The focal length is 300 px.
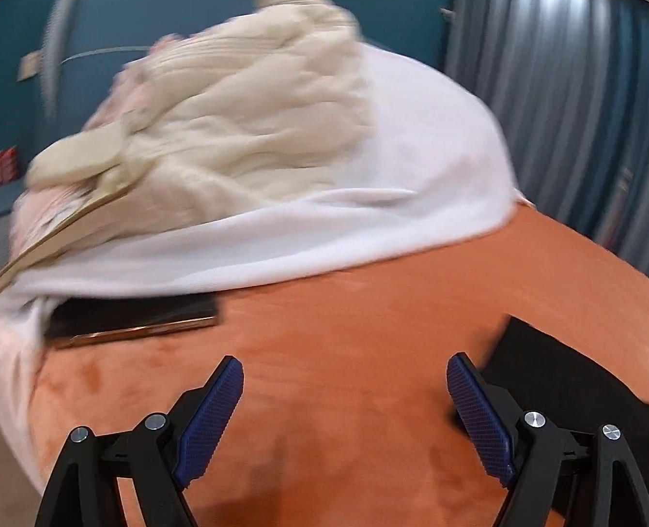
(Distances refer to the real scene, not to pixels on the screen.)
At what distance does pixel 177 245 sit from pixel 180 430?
0.20m

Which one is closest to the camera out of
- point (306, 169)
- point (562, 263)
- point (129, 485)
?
point (129, 485)

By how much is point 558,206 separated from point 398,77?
1.60 metres

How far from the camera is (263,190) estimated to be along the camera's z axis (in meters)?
0.35

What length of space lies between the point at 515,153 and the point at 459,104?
1349mm

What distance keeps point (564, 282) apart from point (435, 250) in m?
0.31

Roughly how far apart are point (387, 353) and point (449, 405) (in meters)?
0.07

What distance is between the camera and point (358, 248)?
0.38m

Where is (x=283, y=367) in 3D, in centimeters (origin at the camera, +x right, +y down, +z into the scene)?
(-3.1, 7.5, 21.1)

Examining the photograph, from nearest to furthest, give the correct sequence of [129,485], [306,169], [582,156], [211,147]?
1. [129,485]
2. [211,147]
3. [306,169]
4. [582,156]

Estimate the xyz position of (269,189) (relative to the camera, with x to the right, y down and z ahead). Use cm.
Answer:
(-6.7, -8.8, 34.9)

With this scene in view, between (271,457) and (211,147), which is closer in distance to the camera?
(271,457)

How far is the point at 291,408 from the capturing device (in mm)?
179

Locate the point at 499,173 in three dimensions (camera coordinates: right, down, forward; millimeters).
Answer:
(470, -253, 696)

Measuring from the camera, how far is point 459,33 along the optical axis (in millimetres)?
1540

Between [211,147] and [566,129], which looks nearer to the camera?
[211,147]

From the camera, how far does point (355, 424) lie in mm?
176

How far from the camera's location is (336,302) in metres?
0.29

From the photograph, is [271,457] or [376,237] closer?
[271,457]

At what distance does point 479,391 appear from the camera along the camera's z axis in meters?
0.08

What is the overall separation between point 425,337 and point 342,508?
18.2 cm

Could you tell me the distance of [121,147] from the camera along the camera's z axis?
294mm

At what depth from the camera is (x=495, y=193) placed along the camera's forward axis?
0.68 m
